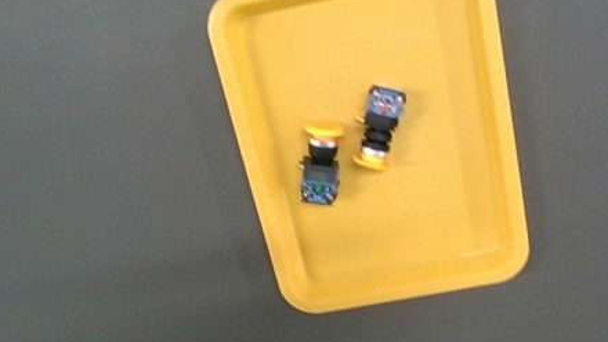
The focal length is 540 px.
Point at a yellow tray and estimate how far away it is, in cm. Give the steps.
Position in the image: (405, 21)
Opposite edges: (244, 160), (509, 104)
Size in the image = sqrt((509 - 244)^2 + (160 - 104)^2) = 271 px
Actual size: about 26.3 cm
Distance = focal length * actual size / size in the image = 540 * 26.3 / 271 = 52.4 cm
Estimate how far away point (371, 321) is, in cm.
60.9
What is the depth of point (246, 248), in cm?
59.0
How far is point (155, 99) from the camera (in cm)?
54.8
